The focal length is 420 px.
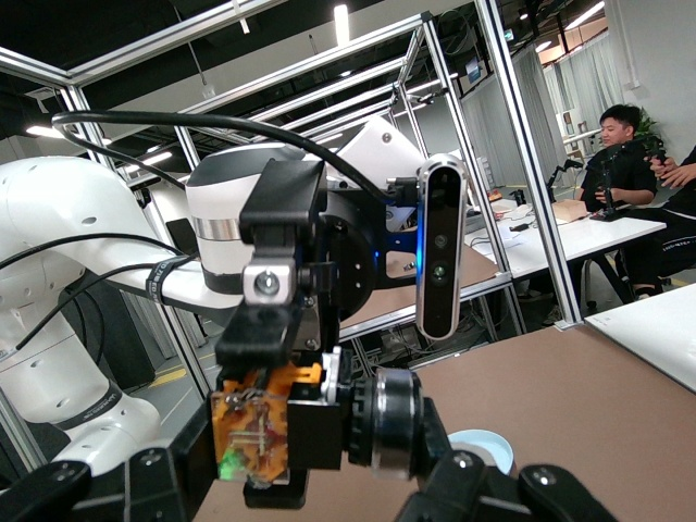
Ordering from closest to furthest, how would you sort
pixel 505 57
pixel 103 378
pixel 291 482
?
pixel 291 482 → pixel 103 378 → pixel 505 57

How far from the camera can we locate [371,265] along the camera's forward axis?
226 millimetres

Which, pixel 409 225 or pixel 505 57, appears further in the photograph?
pixel 505 57

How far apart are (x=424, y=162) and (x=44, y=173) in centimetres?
39.7

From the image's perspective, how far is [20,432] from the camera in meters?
1.388

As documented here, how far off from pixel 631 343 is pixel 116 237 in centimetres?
116.7

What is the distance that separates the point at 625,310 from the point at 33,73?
1709mm

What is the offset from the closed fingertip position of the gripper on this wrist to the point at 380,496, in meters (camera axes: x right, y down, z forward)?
(0.071, 0.421, 0.696)

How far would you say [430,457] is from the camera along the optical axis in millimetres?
120

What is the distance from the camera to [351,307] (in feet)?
0.784

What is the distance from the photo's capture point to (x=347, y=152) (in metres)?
0.237

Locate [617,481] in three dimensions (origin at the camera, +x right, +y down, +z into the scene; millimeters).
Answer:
(451, 370, 705)

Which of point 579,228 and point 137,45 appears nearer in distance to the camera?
point 137,45

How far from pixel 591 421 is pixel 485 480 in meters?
0.922

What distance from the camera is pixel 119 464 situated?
0.582m

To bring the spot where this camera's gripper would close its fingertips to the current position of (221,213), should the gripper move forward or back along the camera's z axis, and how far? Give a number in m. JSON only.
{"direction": "forward", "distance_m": 0.091}

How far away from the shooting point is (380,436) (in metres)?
0.128

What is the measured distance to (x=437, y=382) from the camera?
121.7 cm

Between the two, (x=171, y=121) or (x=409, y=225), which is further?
(x=409, y=225)

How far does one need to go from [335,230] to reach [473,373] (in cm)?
109.3

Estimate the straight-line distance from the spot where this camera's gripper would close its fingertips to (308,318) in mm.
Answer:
41

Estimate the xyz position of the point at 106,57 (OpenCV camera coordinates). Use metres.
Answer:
(-0.670, -0.564, 1.141)

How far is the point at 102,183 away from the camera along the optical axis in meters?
0.440

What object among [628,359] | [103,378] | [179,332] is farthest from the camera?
[179,332]

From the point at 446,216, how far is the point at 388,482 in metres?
0.847

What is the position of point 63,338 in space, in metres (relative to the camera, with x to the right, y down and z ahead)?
(-0.390, 0.103, 0.566)

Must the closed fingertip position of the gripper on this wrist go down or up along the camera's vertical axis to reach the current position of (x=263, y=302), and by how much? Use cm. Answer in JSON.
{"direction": "up", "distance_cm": 4.6}
